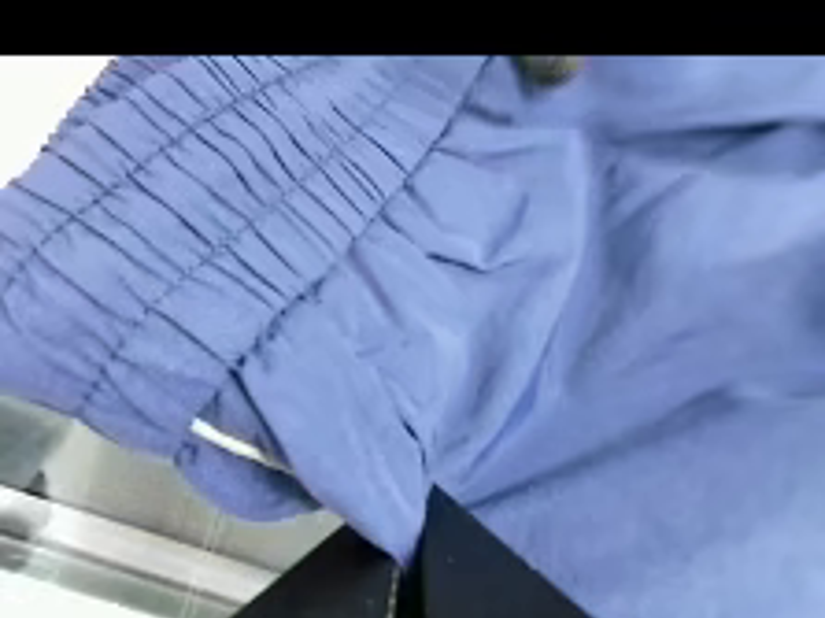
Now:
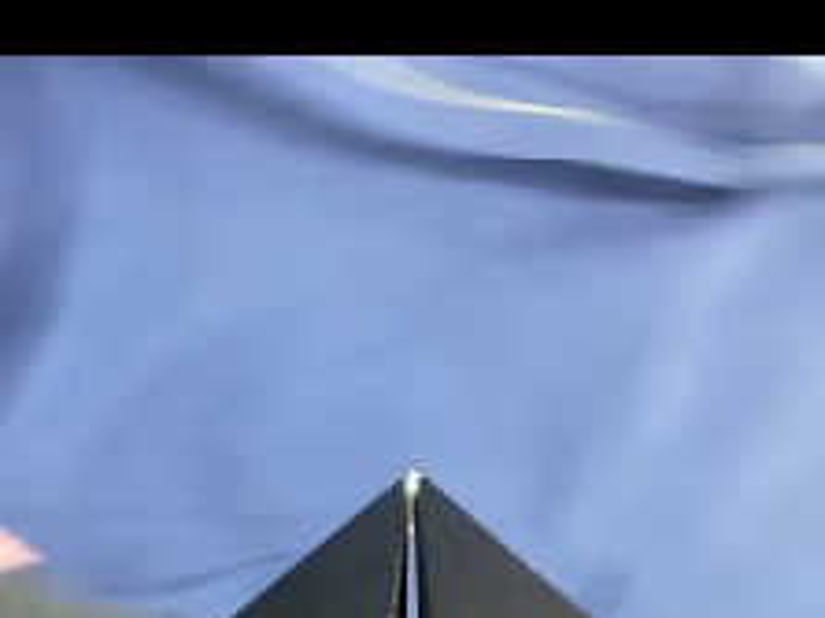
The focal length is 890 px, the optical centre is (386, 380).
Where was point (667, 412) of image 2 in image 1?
out of view
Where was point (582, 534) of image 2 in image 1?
out of view
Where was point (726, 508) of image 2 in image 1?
out of view
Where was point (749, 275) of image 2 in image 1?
out of view
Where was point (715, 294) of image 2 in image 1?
out of view
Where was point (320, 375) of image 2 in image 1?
out of view
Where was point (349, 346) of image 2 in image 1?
out of view
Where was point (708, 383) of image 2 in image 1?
out of view
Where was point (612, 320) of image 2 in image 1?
out of view
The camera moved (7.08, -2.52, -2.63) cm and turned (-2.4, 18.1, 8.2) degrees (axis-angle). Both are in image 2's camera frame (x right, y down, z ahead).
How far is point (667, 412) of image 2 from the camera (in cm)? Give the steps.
In image 1: out of view, so can't triangulate
Estimated depth ~ 34.8 cm
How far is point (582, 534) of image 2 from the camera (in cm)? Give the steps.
In image 1: out of view, so can't triangulate
Estimated depth ~ 34.8 cm
